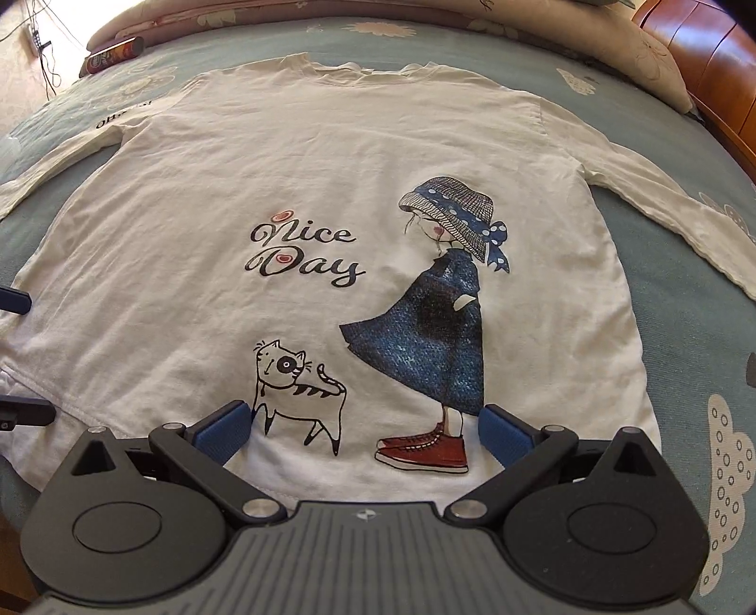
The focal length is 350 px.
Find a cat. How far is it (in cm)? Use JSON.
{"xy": [279, 393], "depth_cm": 14.9}
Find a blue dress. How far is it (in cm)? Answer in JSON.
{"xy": [424, 344], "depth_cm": 16.4}
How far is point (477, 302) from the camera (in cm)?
17.4
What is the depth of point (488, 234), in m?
0.202
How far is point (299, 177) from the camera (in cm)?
23.1
